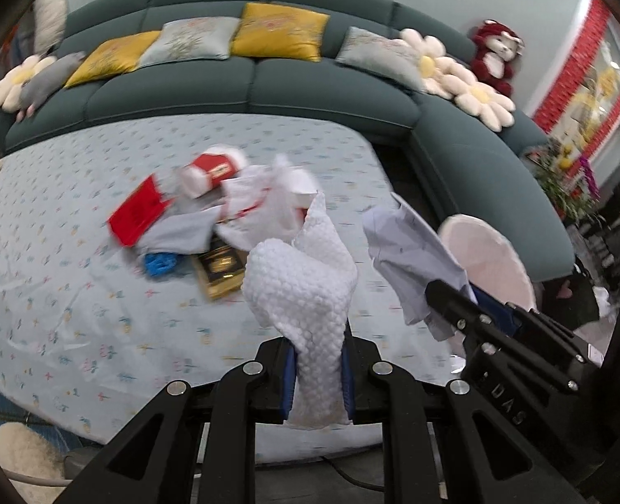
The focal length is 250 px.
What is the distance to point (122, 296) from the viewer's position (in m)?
0.231

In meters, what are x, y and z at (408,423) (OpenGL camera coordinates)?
(0.025, -0.043, -0.050)

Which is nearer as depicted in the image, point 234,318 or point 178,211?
point 234,318

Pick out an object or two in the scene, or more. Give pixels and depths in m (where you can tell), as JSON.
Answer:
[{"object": "red-and-white cup", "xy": [211, 170], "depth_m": 0.312}, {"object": "pale flowered cloth", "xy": [69, 308]}, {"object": "red packet", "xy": [139, 211], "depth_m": 0.275}, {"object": "white bubble-wrap sheet", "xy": [304, 279], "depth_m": 0.099}, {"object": "blue scrap", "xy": [162, 263], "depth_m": 0.252}, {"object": "gold-and-black box", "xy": [222, 269], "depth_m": 0.269}]

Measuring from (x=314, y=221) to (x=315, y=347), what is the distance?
0.228ft

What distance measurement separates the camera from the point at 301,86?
2.577 ft

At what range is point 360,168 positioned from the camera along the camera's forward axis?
442mm

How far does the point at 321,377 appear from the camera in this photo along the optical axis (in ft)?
0.301

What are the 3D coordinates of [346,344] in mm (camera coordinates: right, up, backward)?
(14, -36, -93)

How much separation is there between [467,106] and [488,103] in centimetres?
23.4

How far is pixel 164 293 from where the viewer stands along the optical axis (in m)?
0.248

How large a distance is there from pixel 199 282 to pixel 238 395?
229 millimetres

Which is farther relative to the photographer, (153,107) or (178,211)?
(153,107)

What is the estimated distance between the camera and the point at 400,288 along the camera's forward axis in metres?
0.172

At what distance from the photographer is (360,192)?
0.403 m

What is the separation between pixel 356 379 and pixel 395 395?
1.5 centimetres

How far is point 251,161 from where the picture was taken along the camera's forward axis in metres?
0.394

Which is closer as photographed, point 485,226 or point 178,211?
point 178,211
